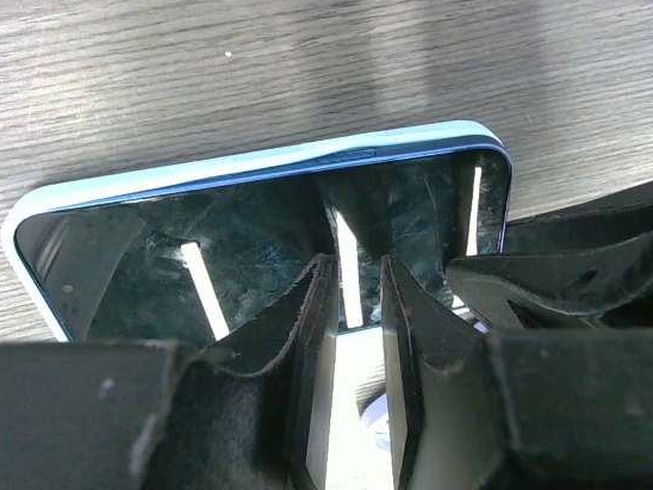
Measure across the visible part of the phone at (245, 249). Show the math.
Real size ≈ 14.8 cm
Endpoints: (24, 285), (507, 207)
Size in pixels = √((507 - 24)² + (285 - 207)²) = 489 px
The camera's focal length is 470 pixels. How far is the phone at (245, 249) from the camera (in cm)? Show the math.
Depth = focal length × real size / size in pixels = 470 × 14.8 / 489 = 14.2 cm
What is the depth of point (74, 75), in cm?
12.2
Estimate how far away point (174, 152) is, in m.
0.14
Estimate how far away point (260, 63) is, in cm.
13.1
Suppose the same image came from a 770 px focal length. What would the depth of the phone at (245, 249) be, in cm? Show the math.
Depth = focal length × real size / size in pixels = 770 × 14.8 / 489 = 23.3 cm
